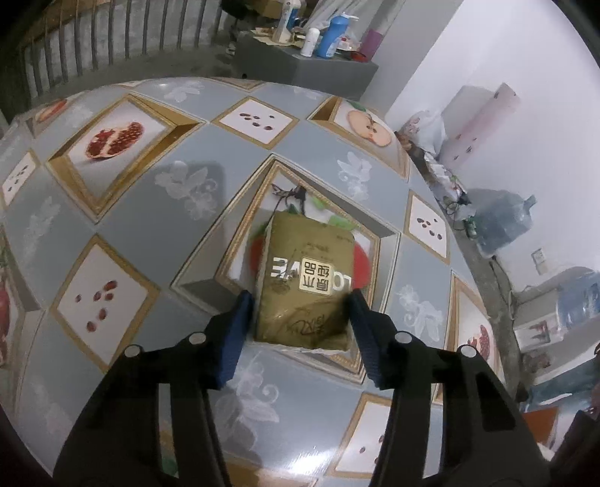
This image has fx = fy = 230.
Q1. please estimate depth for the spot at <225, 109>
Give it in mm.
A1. 203 mm

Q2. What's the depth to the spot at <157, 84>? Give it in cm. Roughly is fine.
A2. 20 cm

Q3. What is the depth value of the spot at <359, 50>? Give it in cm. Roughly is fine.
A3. 77 cm

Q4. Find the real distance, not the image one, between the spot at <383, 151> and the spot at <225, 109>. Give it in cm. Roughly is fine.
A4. 19 cm

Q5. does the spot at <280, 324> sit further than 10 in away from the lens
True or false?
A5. false

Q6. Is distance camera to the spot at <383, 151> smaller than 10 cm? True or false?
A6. false

